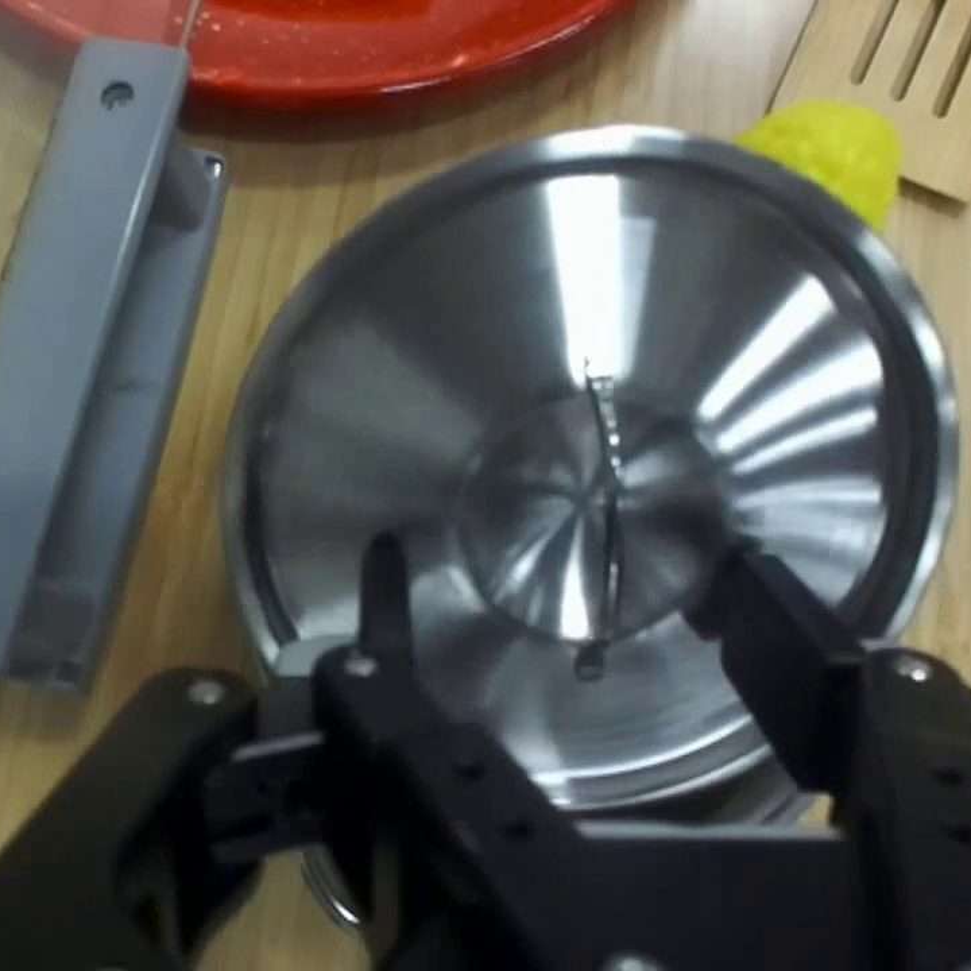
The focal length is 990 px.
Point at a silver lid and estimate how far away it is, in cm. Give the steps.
Position in the image: (532, 366)
Edge pixels: (287, 303), (917, 606)
Apparent span = sqrt((917 - 287)^2 + (606 - 303)^2) = 699 px
Physical span: about 11.4 cm
Distance from the camera = focal length * physical span / apparent span = 990 * 11.4 / 699 = 16.1 cm
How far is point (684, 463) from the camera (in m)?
0.16
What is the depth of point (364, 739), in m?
0.10
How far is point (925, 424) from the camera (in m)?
0.16
